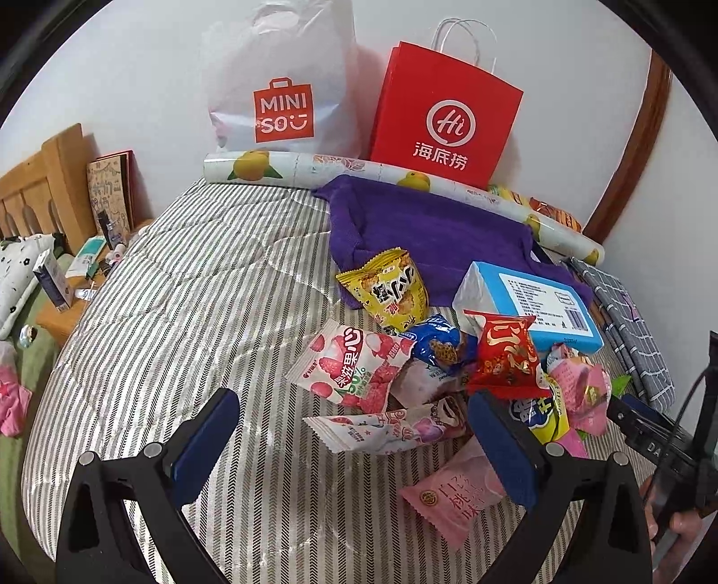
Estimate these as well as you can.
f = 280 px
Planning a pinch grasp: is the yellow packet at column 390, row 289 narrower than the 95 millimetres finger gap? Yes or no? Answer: Yes
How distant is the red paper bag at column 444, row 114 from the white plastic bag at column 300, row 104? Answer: About 225 millimetres
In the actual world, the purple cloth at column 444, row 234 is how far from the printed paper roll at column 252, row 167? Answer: About 297 millimetres
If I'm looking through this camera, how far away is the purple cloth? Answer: About 370 millimetres
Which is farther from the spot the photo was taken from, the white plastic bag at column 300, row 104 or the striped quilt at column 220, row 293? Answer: The white plastic bag
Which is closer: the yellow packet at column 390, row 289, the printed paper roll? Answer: The yellow packet
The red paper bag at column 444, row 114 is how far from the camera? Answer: About 340 millimetres
